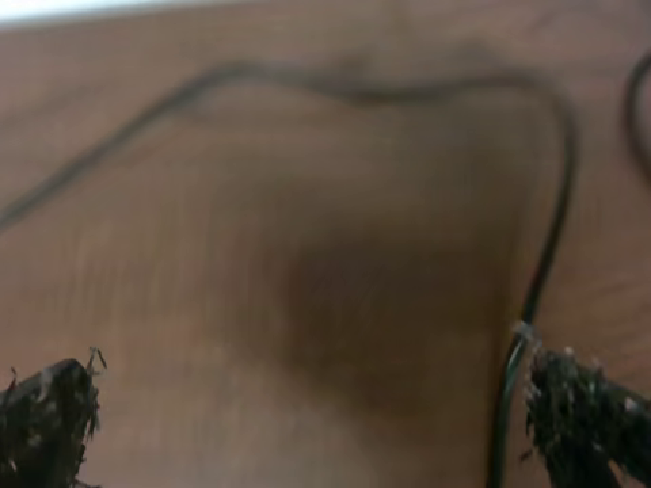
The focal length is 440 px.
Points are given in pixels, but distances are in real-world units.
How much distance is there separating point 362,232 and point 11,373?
18.3 centimetres

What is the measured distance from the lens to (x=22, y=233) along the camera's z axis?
230 millimetres

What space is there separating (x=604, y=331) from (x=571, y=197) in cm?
6.8

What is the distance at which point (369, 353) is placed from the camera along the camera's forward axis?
0.654 feet

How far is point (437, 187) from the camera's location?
0.233m

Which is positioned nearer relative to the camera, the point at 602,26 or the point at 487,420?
the point at 487,420

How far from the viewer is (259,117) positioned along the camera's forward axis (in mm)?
256

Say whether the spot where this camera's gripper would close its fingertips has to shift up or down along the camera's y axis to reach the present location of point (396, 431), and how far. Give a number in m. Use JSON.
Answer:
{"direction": "down", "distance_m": 0.044}

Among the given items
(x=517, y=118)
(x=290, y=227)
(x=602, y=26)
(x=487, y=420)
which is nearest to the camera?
(x=487, y=420)

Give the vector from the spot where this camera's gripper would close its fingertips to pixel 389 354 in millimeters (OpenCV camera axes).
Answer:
(34, 15, 104)

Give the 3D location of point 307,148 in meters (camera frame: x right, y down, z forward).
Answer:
(-0.011, -0.054, 0.246)

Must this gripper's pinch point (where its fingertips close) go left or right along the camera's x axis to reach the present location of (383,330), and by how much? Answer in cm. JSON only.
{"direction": "right", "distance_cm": 3.2}

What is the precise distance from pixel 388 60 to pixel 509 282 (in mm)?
151

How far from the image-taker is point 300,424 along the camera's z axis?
7.39 inches

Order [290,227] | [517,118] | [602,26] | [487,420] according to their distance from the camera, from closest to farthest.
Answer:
[487,420] → [290,227] → [517,118] → [602,26]

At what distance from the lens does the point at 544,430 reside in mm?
93

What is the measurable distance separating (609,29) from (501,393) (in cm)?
23.2

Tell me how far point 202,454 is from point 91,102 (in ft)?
0.717

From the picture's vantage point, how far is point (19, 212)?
23.6cm

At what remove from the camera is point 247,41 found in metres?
0.282

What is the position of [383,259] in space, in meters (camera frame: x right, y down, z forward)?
(0.028, 0.008, 0.217)

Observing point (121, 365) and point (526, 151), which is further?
point (526, 151)

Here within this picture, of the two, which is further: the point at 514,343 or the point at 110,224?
the point at 110,224

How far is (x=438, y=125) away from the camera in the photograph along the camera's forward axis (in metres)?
0.249

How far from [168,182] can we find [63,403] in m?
0.176

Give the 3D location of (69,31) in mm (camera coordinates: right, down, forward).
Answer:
(-177, -147, 292)

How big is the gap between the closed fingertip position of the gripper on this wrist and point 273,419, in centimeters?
10.4
